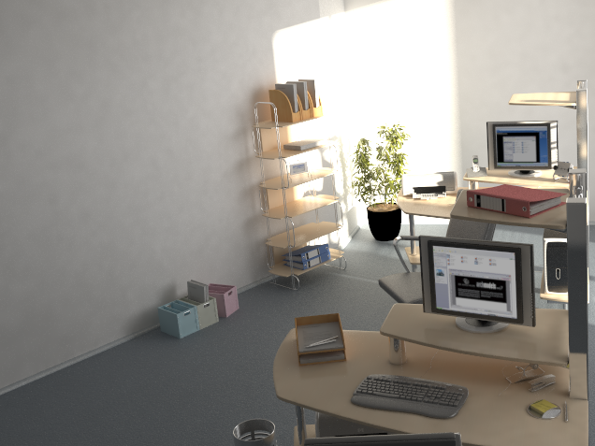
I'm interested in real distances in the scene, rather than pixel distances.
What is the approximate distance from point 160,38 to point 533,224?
370 cm

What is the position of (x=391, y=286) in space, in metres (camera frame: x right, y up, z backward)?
(0.60, -0.40, -5.31)

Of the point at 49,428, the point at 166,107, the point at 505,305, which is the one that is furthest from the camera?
the point at 166,107

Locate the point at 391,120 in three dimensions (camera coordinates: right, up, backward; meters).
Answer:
(0.92, 1.01, -8.10)

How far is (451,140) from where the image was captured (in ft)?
26.2

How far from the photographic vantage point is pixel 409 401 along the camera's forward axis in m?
3.49

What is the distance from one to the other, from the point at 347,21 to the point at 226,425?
445 cm

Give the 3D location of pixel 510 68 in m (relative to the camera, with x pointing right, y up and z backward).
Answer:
(1.97, 1.43, -7.59)

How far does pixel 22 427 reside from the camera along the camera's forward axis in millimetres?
5146

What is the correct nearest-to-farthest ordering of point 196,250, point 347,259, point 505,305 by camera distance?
point 505,305
point 196,250
point 347,259

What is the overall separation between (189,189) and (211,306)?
3.03 feet

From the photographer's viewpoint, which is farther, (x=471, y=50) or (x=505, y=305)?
(x=471, y=50)

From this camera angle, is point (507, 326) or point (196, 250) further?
point (196, 250)

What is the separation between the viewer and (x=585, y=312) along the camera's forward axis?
3.29 meters

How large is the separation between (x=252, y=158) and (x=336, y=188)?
1101 millimetres

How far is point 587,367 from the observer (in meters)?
3.35

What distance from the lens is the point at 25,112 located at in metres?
5.46

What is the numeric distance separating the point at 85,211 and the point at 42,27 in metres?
1.30

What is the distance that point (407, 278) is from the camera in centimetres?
540

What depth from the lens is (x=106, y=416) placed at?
17.0 ft

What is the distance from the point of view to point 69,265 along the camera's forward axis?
585 cm

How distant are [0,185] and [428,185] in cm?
318

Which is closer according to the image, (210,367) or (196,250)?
(210,367)
